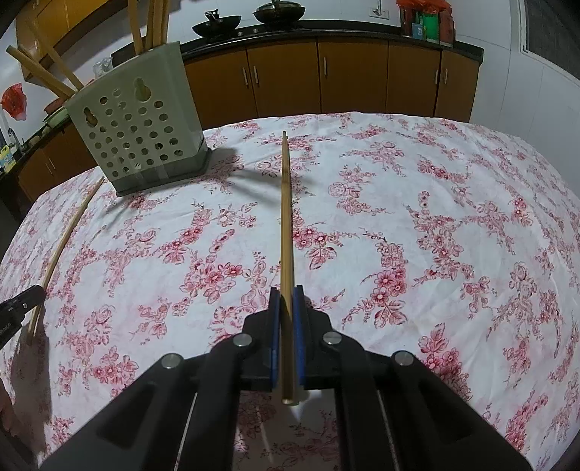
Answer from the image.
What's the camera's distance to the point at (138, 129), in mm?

177 millimeters

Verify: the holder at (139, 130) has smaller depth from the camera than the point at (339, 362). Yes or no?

no

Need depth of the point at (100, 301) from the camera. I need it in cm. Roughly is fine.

14 centimeters

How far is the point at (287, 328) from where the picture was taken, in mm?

108 millimeters

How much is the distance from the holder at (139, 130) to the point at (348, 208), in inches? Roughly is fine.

8 inches

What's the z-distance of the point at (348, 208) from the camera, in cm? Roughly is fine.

18 centimeters

